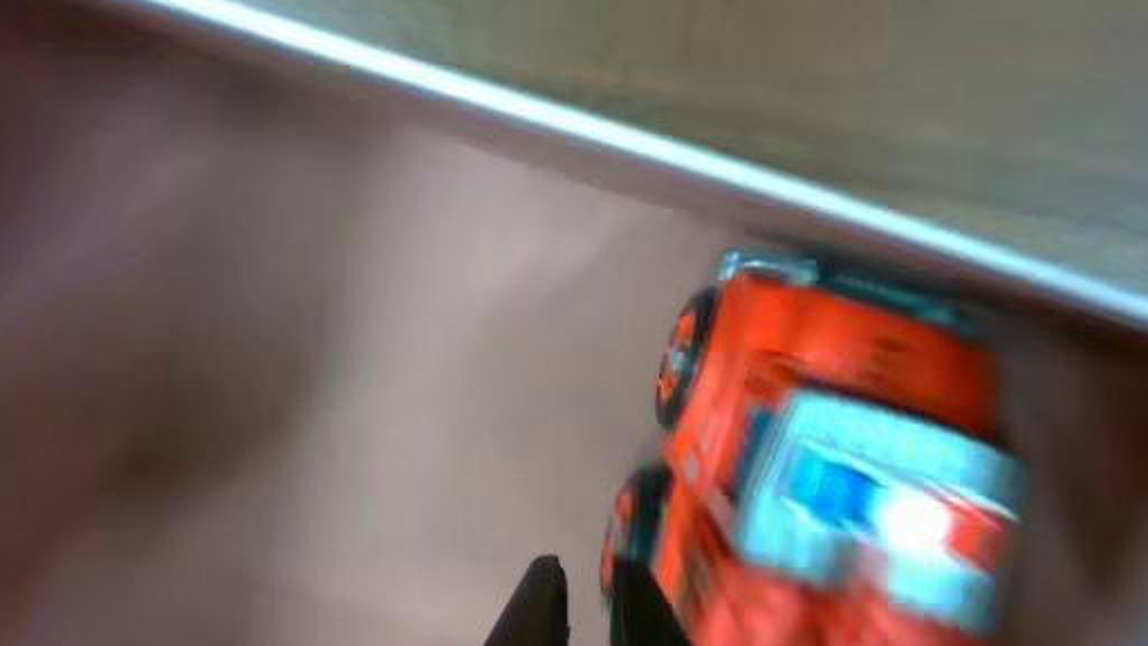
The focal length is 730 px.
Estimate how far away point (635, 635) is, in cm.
7.1
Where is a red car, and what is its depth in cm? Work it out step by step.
Location: (817, 519)
Endpoints: (659, 462), (1005, 546)
Size in the image = √((1005 − 659)² + (546 − 462)²) = 356 px
Actual size ≈ 5.7 cm
Depth = focal length × actual size ÷ size in the image = 730 × 5.7 ÷ 356 = 11.7 cm
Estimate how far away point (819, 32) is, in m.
0.164
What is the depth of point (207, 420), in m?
0.177
